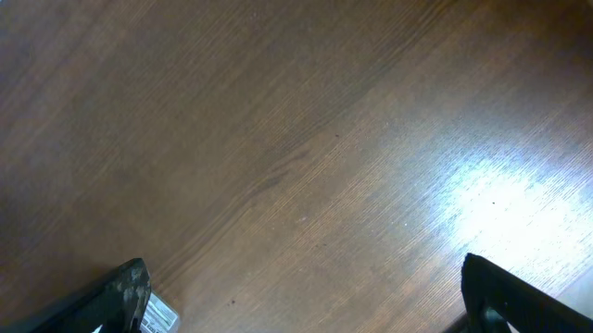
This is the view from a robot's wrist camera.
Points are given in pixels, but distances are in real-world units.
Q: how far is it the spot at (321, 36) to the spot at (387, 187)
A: ~21.3 centimeters.
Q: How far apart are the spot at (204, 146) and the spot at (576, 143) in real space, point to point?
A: ~48.3 centimeters.
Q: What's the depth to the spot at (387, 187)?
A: ~39.6 centimeters.
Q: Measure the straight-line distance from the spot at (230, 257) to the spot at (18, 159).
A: ~32.0 centimeters.
